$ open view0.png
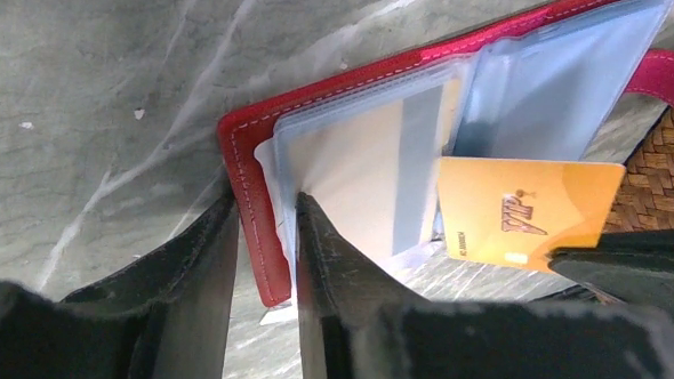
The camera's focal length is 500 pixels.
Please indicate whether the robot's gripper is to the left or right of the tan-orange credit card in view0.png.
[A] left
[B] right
[A]
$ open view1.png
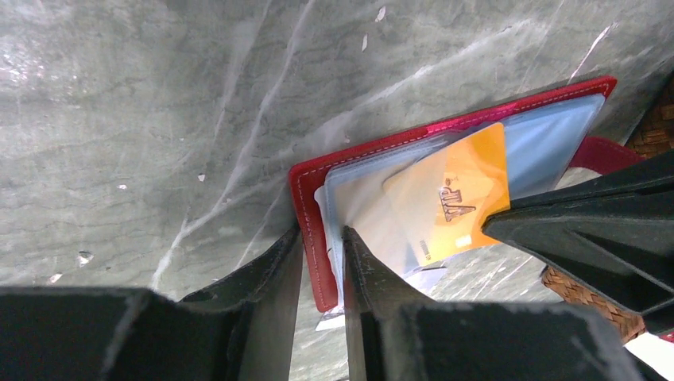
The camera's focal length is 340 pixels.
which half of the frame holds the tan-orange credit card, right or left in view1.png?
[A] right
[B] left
[A]
